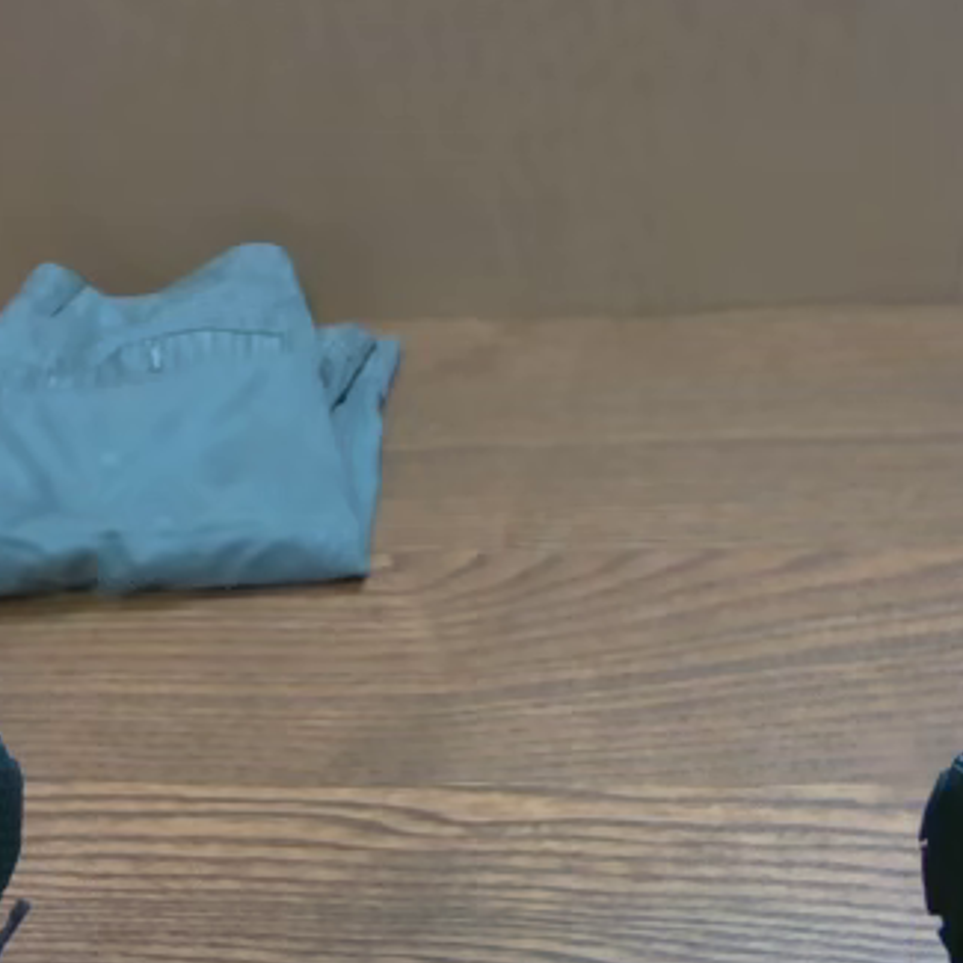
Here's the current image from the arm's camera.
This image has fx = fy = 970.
the fabric at (117, 445) forward separation from the fingertips along the approach axis: 32.2 centimeters
hand lateral shift for the fabric at (117, 445): left by 16.5 centimeters
